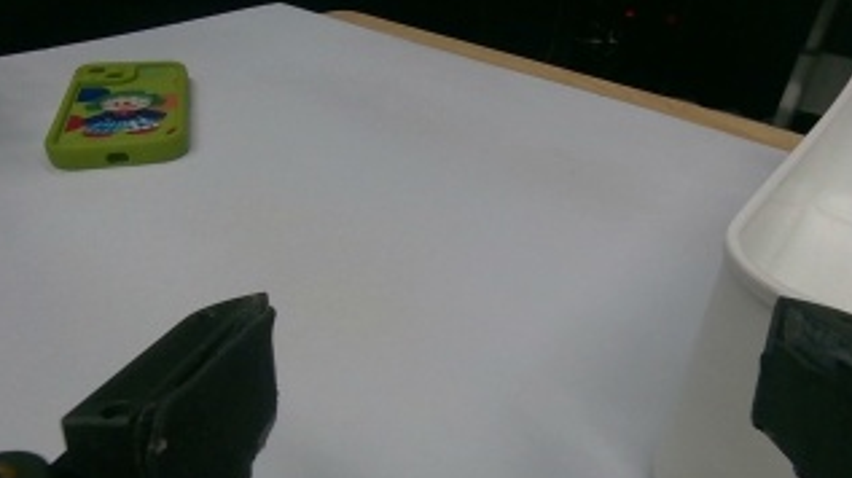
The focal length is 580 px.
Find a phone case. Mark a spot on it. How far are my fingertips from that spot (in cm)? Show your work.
Where the fingertips would meet: pixel (501, 337), depth ≈ 11.2 cm
Phone case: pixel (122, 114), depth ≈ 36.7 cm
Ahead = object depth - fingertip depth = 36.7 - 11.2 = 25.5 cm
Right of the fingertips ≈ -21.9 cm
Down from the fingertips ≈ -12.3 cm
Distance = √(ahead² + right² + down²) = √(25.5² + (-21.9)² + (-12.3)²) = 35.8 cm
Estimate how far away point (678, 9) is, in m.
1.66
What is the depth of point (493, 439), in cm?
20.6
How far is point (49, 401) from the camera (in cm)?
21.1
